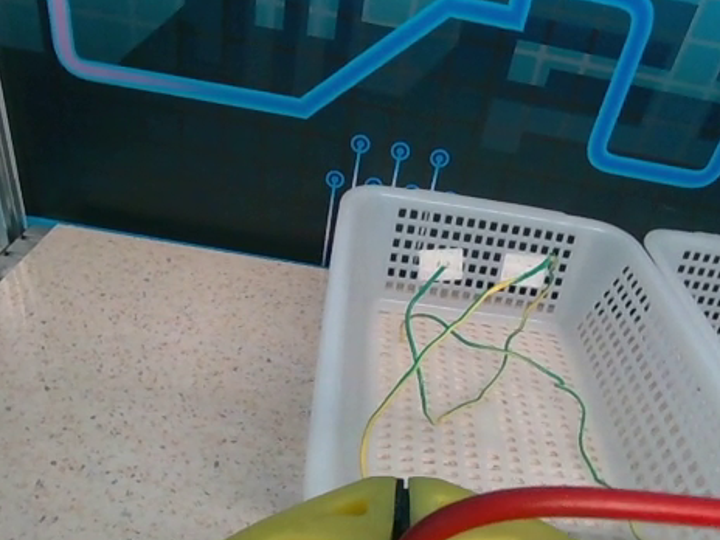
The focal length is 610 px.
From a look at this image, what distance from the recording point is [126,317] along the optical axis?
0.50m

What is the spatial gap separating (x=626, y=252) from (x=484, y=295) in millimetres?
129

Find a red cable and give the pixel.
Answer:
(643, 506)

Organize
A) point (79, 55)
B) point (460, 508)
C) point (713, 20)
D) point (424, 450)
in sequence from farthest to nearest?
point (79, 55), point (713, 20), point (424, 450), point (460, 508)

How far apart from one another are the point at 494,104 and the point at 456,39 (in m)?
0.06

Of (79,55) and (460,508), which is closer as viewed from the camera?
(460,508)

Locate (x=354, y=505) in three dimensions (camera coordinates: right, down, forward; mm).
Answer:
(-1, 32, 80)

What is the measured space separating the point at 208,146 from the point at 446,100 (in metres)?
0.22

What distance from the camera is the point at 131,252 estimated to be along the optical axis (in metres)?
0.57

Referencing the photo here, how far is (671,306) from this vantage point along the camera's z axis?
0.44 m

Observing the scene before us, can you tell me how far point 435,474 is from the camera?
406 mm

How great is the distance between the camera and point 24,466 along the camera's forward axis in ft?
1.24

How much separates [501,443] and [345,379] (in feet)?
0.54

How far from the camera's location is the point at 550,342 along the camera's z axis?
0.55 meters

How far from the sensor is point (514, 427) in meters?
0.45

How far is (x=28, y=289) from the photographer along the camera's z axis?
0.51 metres

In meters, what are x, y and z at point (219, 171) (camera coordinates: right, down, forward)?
(-0.132, -0.093, 0.581)

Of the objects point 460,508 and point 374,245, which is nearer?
point 460,508
